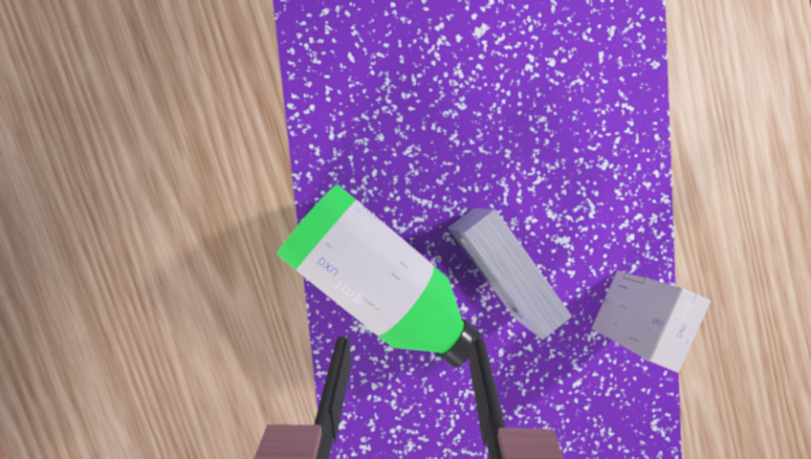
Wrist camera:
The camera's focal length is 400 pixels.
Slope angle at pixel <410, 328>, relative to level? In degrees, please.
16
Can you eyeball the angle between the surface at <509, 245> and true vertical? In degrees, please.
90
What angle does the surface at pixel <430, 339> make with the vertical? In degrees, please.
54
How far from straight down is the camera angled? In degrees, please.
7
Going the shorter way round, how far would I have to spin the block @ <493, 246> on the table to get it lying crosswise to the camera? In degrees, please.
53
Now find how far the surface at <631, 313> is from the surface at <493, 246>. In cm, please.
11.4
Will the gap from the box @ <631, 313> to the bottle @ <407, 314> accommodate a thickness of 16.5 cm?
no
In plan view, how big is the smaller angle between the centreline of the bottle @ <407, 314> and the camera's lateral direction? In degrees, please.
41
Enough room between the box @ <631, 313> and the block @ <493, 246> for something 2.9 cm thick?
yes
